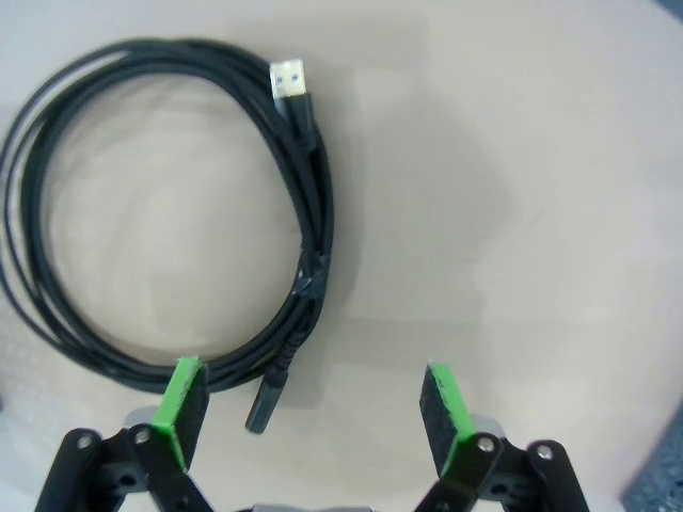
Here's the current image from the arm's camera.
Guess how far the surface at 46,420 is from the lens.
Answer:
208 millimetres.
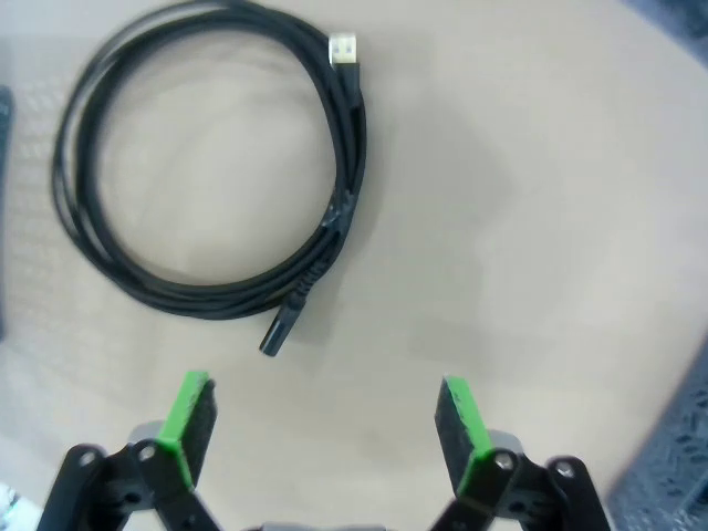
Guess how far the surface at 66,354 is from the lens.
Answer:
233 millimetres.
